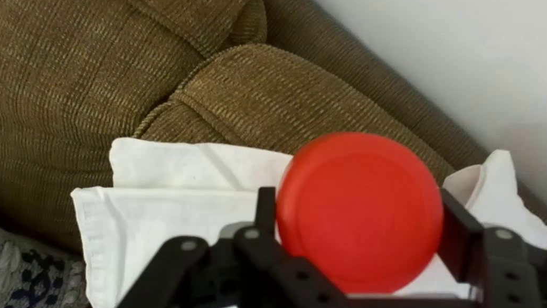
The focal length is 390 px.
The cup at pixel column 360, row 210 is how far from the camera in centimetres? 13.9 cm
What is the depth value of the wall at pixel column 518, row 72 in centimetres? 31.9 cm
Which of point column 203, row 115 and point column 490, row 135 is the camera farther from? point column 490, row 135
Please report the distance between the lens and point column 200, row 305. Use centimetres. 11.3 cm
